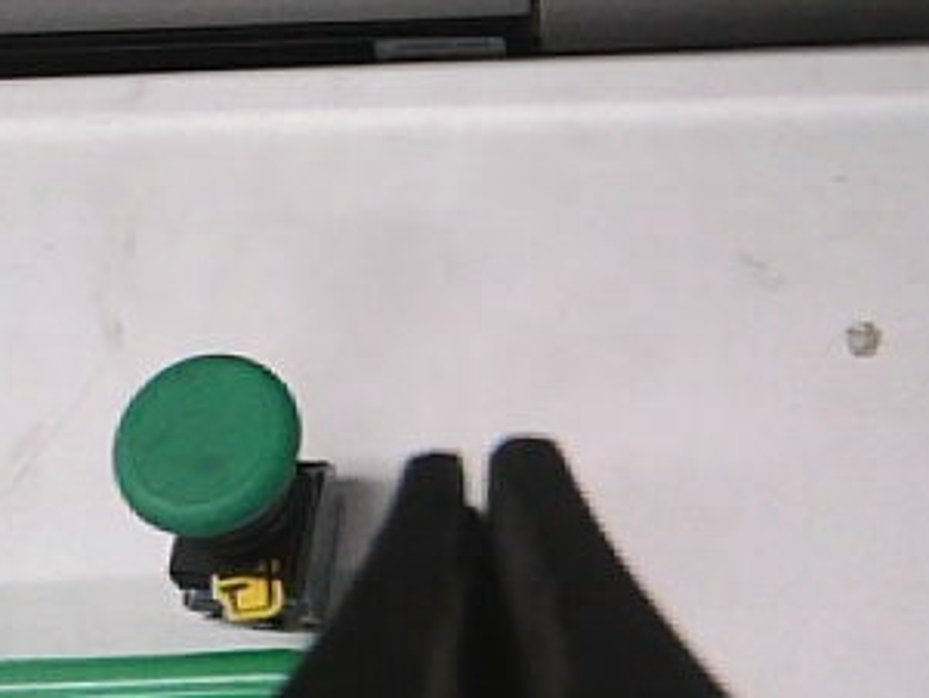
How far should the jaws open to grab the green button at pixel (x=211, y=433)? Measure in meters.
0.036 meters.
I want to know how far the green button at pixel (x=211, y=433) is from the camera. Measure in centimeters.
30.4 centimeters.
